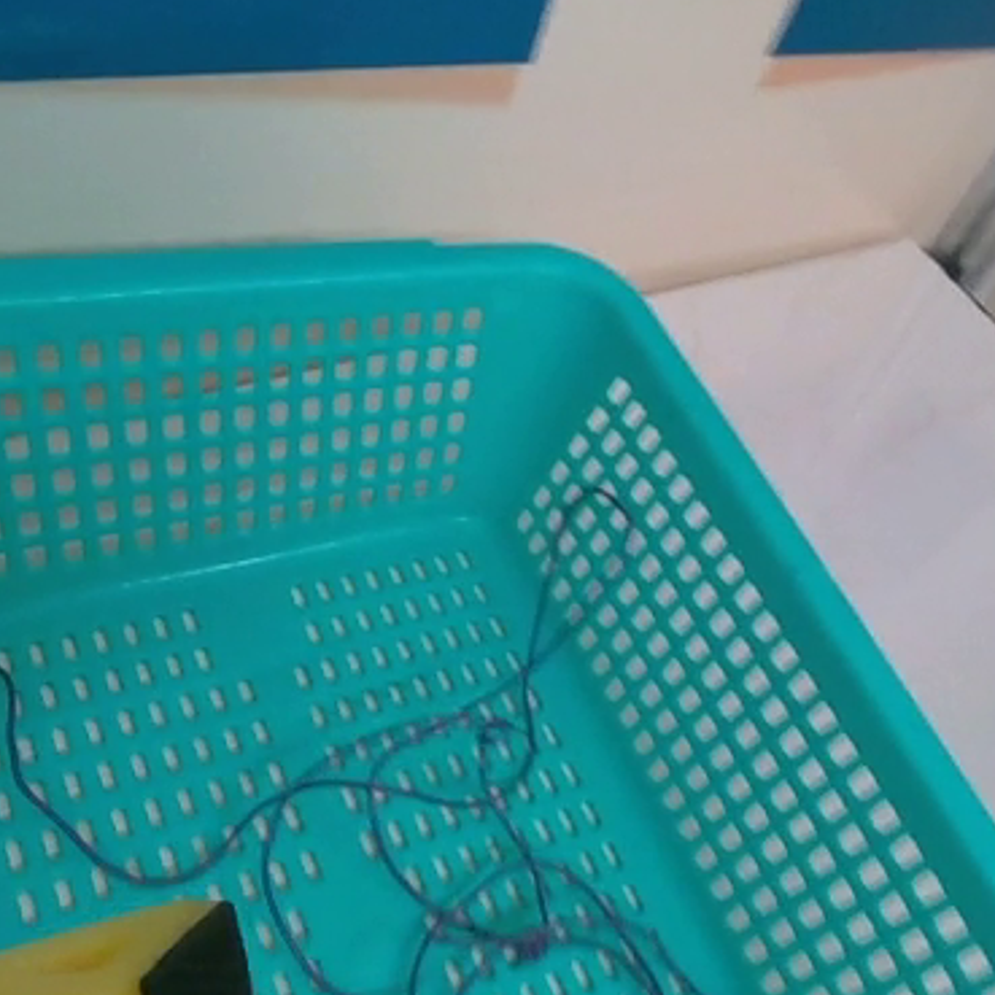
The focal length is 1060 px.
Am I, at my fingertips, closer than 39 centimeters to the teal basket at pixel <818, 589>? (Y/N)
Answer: Y.
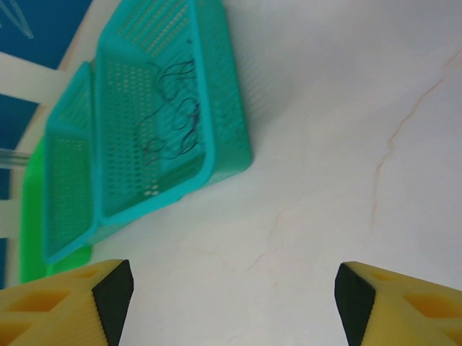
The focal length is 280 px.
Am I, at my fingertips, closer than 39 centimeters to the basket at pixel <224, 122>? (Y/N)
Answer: Y.
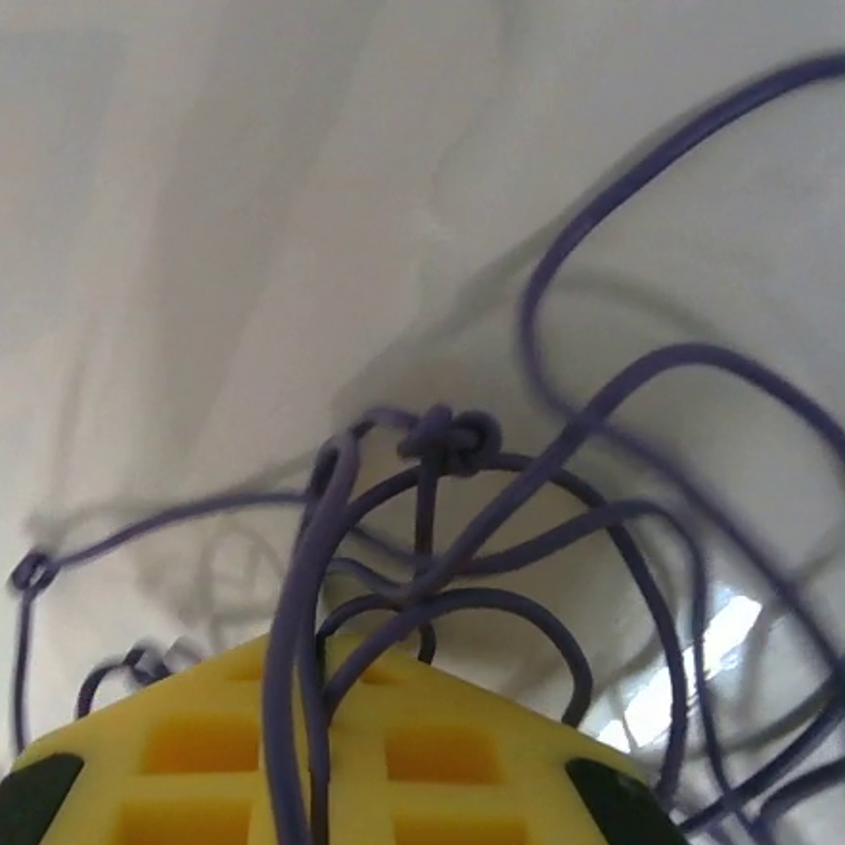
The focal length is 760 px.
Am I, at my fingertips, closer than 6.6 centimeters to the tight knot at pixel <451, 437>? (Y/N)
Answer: Y.
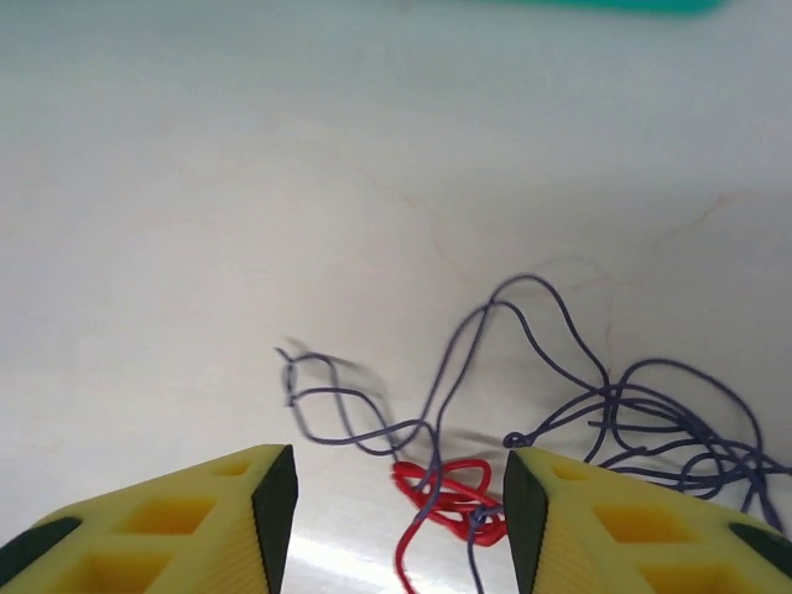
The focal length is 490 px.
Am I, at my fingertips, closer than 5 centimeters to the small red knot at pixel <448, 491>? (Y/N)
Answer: N.
